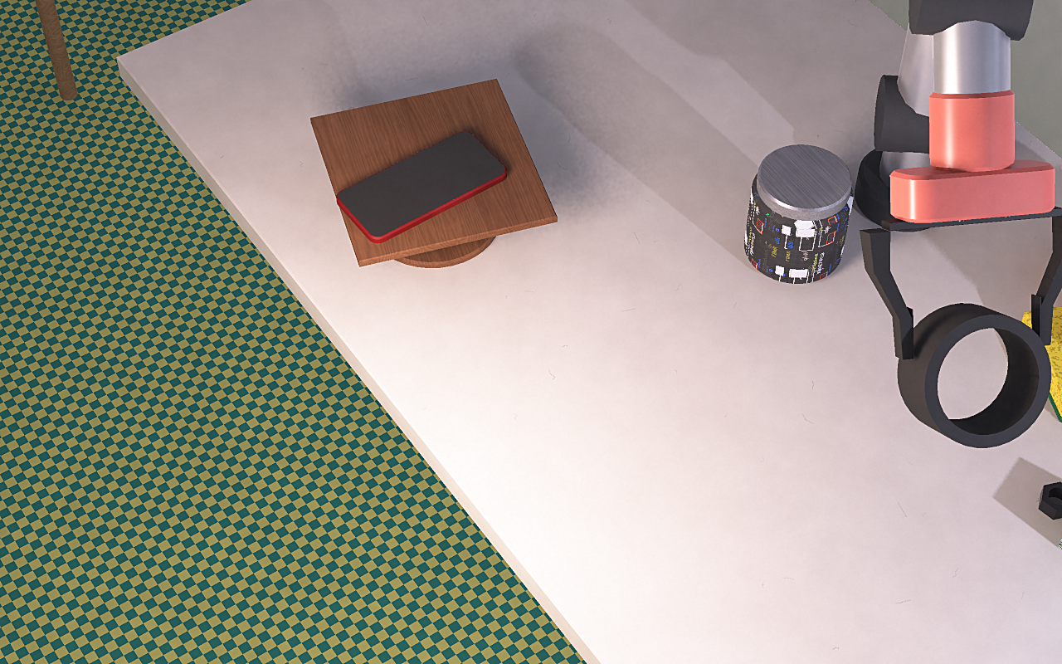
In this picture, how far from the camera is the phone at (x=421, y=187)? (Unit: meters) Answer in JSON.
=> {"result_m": 1.61}
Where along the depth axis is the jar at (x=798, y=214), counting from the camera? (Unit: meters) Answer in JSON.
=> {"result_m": 1.57}
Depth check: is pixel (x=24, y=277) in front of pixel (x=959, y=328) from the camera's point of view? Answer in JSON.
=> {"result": false}
